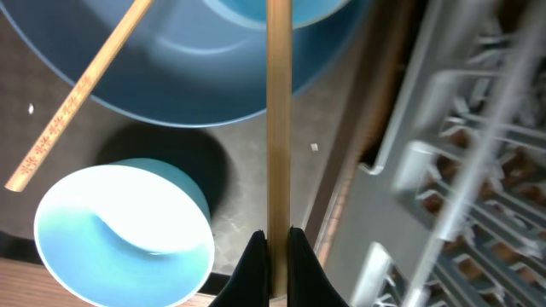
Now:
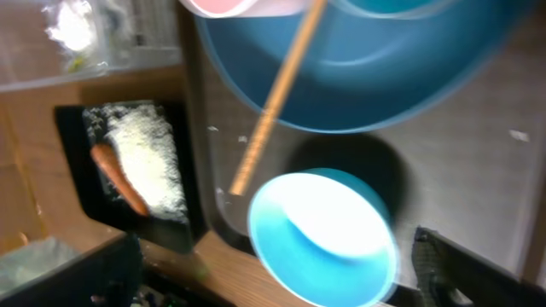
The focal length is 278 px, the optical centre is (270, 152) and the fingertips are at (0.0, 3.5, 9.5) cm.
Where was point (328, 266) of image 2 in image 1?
[142, 265]
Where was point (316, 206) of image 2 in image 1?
[132, 201]
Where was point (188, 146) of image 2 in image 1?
out of view
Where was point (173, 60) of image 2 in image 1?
out of view
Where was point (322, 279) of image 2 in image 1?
[132, 280]
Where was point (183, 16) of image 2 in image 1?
out of view
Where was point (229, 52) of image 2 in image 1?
out of view
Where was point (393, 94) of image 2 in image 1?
[228, 95]
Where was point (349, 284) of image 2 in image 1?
[162, 282]
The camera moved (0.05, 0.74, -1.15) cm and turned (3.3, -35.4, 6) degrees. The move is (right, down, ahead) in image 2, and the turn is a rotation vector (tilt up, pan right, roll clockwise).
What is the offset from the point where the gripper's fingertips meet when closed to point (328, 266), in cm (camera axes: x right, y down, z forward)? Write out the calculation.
Match in image 1: (142, 265)
Lens distortion: small
Without the rotation = (142, 265) rotated by (-3.3, 35.4, -6) degrees = (334, 280)
Disparity in y = 280 - 266 = 14 px
Pixels from centre = 280 - 152 = 128 px
Depth = (focal length * move down - pixels from centre * move ahead) / disparity = (278 * 0.74 - 128 * (-1.15)) / 14 = (205.72 - (-147.2)) / 14 = 352.92 / 14 = 25.2 cm
Right of the camera = (x - centre x) * depth / focal length = (328 - 270) * 25.2 / 278 = 5.3 cm
Down from the camera = (y - centre y) * depth / focal length = (266 - 152) * 25.2 / 278 = 10.3 cm
Offset = (right, down, depth) - fingertips = (5.3, 10.3, 25.2) - (0.0, 3.5, 9.5) = (5.3, 6.8, 15.7) cm
Between the fingers? no
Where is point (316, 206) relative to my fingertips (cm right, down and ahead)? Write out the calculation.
Match in image 1: (132, 201)
Lens distortion: small, but the point shifts too little to triangulate reliably
Depth ~ 25.6 cm
Right of the camera = (x - centre x) * depth / focal length = (316 - 270) * 25.6 / 278 = 4.2 cm
Down from the camera = (y - centre y) * depth / focal length = (206 - 152) * 25.6 / 278 = 5.0 cm
Offset = (right, down, depth) - fingertips = (4.2, 5.0, 25.6) - (0.0, 3.5, 9.5) = (4.2, 1.5, 16.1) cm
Between the fingers? no
